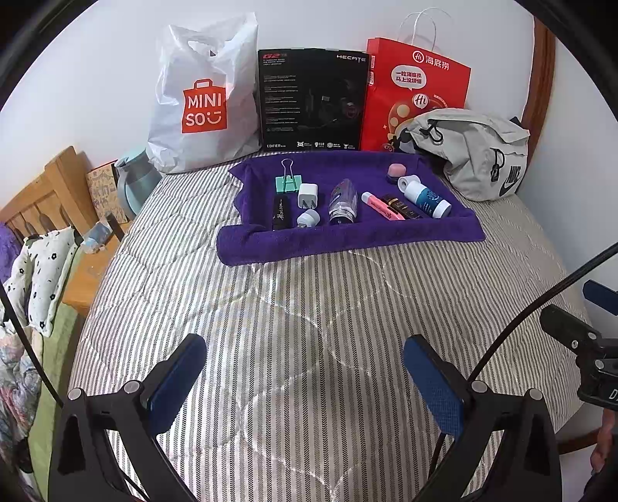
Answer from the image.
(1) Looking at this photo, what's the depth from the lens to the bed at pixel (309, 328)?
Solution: ~23 centimetres
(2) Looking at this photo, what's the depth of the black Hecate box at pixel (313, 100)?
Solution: ~38 centimetres
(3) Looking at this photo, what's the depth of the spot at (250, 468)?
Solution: ~14 centimetres
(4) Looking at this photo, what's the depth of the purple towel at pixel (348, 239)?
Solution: ~28 centimetres
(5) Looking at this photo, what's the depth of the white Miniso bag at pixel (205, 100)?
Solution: ~31 centimetres
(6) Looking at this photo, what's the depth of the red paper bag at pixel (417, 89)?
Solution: ~33 centimetres
